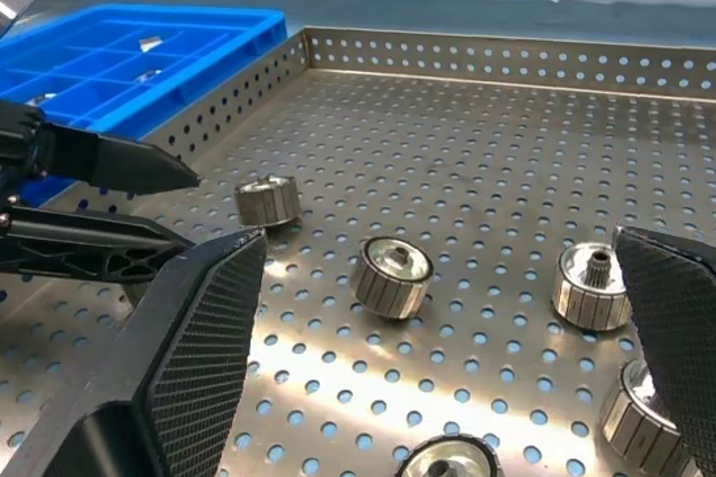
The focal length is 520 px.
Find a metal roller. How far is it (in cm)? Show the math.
Position in the image: (392, 271)
Endpoints: (356, 261), (425, 293)
Span in pixels = sqrt((425 - 356)^2 + (293 - 261)^2) = 76 px
Physical span ≈ 3.5 cm
Depth = focal length * physical span / span in pixels = 520 * 3.5 / 76 = 23.9 cm
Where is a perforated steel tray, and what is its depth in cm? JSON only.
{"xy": [500, 165], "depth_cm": 35.2}
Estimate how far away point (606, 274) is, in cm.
23.2
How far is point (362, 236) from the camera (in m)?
0.304
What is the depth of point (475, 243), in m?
0.292
